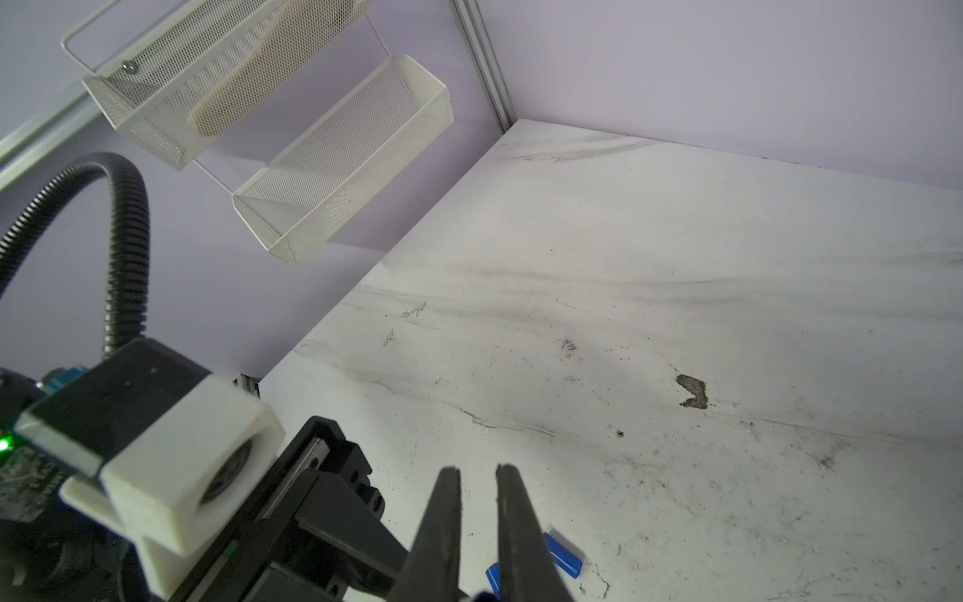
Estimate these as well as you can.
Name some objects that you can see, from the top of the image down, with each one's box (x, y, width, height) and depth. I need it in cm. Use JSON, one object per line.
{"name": "white mesh basket", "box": [62, 0, 311, 170], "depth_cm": 33.7}
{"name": "white mesh basket", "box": [232, 56, 221, 208], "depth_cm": 53.7}
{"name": "blue plastic object", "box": [544, 533, 39, 45], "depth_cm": 27.3}

